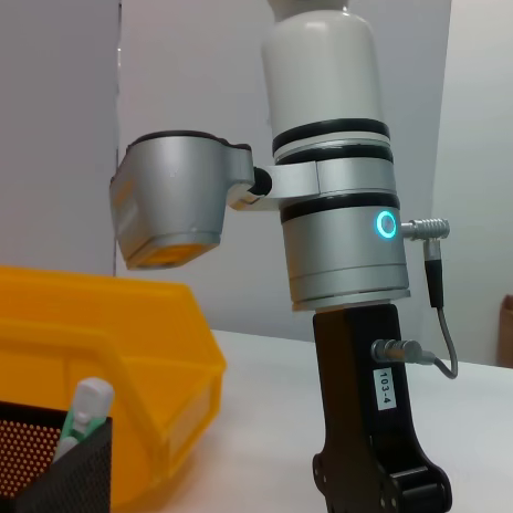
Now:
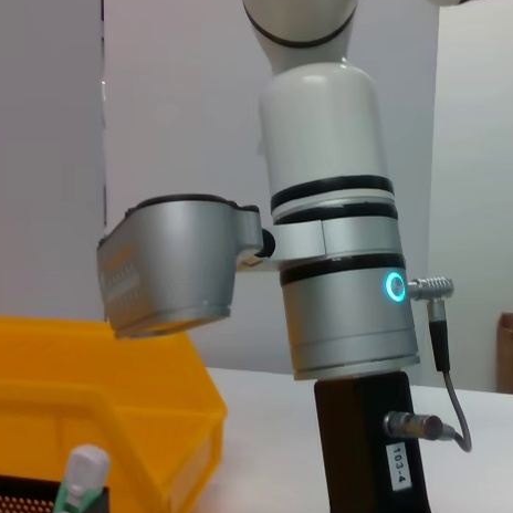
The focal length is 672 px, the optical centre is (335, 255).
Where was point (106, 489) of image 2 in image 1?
[110, 419]
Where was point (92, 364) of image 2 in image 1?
[99, 314]
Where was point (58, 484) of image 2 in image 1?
[64, 414]
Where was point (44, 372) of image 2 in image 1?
[54, 320]
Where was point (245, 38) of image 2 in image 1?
[259, 6]
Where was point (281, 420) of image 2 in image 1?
[279, 380]
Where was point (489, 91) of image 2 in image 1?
[504, 71]
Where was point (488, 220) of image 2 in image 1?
[496, 202]
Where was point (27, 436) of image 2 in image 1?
[36, 374]
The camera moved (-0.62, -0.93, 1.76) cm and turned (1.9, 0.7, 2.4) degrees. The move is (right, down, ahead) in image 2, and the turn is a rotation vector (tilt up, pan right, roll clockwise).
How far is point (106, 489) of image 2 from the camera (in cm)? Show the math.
Same point in image 1: (110, 419)
Lens distortion: small
With the camera's turn undone = (110, 419) rotated by (-1.9, -0.7, -2.4) degrees = (106, 453)
Shift in y = 453 - 489 = -36 px
Pixels from centre = 453 - 255 = 198 px
Depth = (focal length * move down - pixels from centre * move ahead) / shift = (672 * (-0.93) - 198 * 1.76) / (-36) = (-624.96 - 348.48) / (-36) = -973.44 / (-36) = 27.0 cm
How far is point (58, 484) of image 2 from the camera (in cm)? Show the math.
Same point in image 1: (64, 414)
Lens distortion: small
With the camera's turn undone = (64, 414) rotated by (-1.9, -0.7, -2.4) degrees = (59, 450)
Shift in y = 450 - 484 = -34 px
Pixels from centre = 450 - 255 = 195 px
Depth = (focal length * move down - pixels from centre * move ahead) / shift = (672 * (-0.93) - 195 * 1.76) / (-34) = (-624.96 - 343.2) / (-34) = -968.16 / (-34) = 28.5 cm
